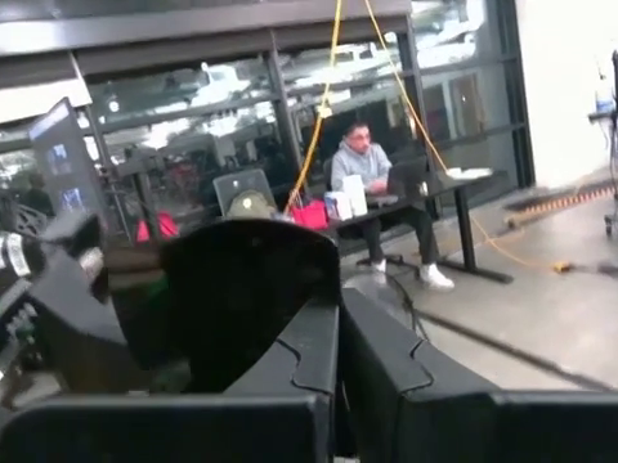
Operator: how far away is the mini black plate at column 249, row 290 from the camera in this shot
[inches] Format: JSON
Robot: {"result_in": 4.7}
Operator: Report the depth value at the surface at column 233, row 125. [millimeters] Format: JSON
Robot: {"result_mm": 3705}
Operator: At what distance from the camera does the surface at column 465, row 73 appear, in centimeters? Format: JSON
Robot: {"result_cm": 465.9}
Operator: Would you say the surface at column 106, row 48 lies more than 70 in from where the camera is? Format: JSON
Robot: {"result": true}
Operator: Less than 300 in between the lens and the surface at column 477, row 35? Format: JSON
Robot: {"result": true}
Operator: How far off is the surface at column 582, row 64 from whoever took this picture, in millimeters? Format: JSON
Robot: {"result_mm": 4617}
